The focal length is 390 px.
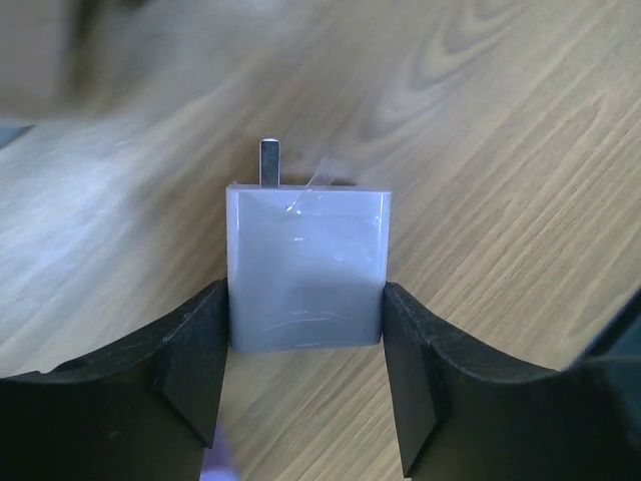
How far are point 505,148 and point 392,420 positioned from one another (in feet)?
0.468

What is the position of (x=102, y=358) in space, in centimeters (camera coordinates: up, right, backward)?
(-2.3, -4.5, -7.9)

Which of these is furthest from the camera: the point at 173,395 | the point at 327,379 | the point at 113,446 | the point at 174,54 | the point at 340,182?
the point at 327,379

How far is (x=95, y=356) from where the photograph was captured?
3.16 inches

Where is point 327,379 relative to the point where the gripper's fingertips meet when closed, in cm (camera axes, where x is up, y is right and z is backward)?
(-4.5, 0.8, -3.0)

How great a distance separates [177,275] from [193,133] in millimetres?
52

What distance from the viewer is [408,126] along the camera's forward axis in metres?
0.161

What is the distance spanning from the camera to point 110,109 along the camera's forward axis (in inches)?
5.03

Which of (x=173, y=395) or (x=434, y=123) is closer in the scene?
(x=173, y=395)

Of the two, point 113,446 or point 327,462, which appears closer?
point 113,446

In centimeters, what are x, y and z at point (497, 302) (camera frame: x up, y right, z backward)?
(-2.9, 8.9, -19.9)

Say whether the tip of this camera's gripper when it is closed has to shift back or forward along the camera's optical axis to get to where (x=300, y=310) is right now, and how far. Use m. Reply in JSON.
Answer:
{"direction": "back", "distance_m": 0.018}

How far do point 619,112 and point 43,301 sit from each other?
266 millimetres

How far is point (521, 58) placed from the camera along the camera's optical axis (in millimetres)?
169

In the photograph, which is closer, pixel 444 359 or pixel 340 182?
pixel 444 359

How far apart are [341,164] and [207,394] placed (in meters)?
0.096

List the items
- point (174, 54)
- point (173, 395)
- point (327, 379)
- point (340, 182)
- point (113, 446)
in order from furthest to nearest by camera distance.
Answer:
point (327, 379), point (340, 182), point (174, 54), point (173, 395), point (113, 446)

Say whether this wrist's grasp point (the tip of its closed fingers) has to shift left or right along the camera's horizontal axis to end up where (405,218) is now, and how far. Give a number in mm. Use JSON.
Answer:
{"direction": "right", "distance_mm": 42}

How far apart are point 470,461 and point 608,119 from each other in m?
0.199

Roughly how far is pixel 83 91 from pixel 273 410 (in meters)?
0.144

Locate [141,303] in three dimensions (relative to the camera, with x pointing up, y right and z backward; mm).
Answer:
(-21, -68, -146)

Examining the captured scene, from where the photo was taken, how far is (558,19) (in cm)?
17.0

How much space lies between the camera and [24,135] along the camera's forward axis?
0.122m

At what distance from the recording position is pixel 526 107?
0.176 m

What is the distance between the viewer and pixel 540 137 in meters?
0.182

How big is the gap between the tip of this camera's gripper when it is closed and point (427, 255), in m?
0.062

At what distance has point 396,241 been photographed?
0.566ft
